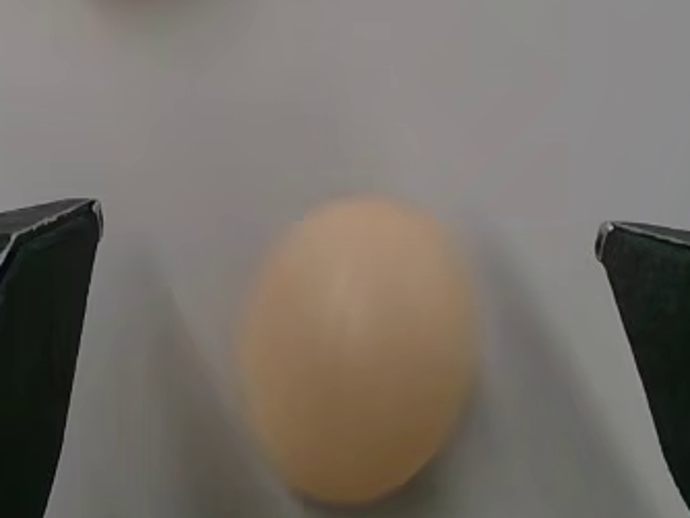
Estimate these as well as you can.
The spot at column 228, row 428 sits 5.0 inches from the camera.
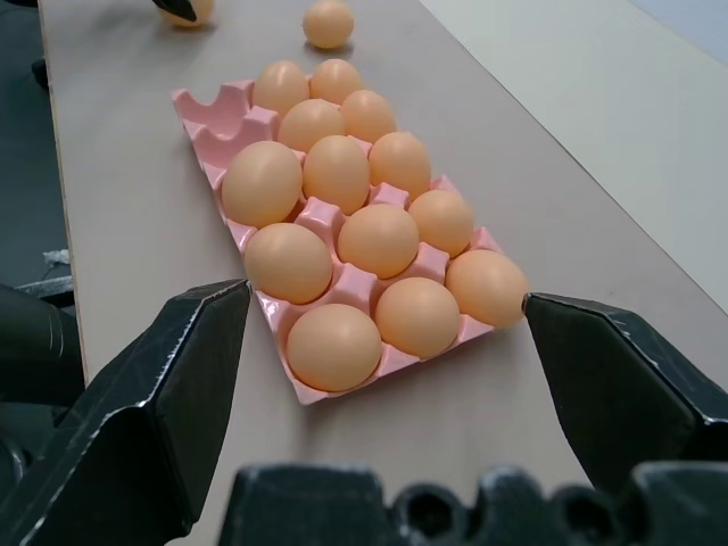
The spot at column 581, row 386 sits 3.2 inches from the camera.
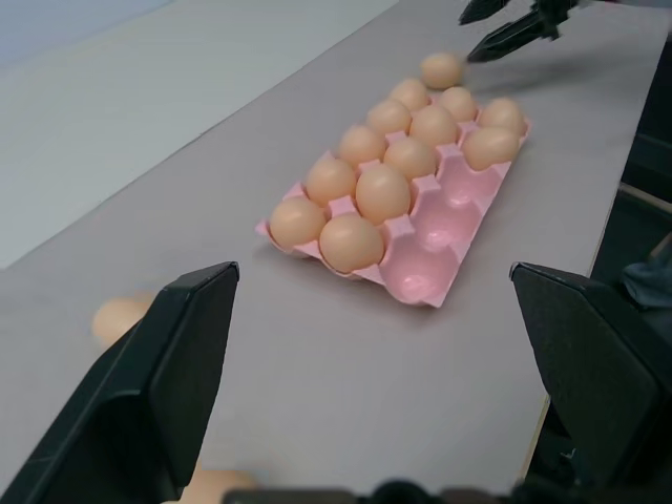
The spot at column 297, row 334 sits 10.2 inches from the camera.
